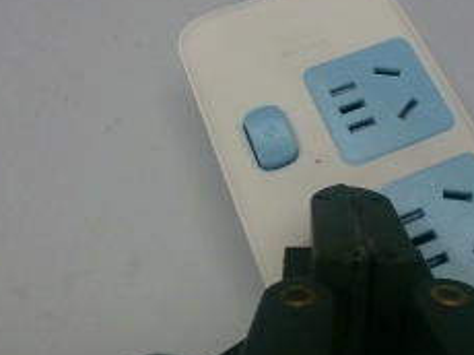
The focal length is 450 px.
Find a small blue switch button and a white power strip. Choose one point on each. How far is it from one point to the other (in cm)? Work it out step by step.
Small blue switch button: pixel (266, 122), depth ≈ 12.4 cm
White power strip: pixel (332, 110), depth ≈ 12.6 cm
Offset across the image ≈ 1.9 cm
Depth offset = 12.6 - 12.4 = 0.2 cm
Total distance = sqrt(offset across the image^2 + depth offset^2) = sqrt(1.9^2 + 0.2^2) = 1.9 cm
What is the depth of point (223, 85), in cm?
13.1
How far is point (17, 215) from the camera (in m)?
0.15
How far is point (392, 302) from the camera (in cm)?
7.6
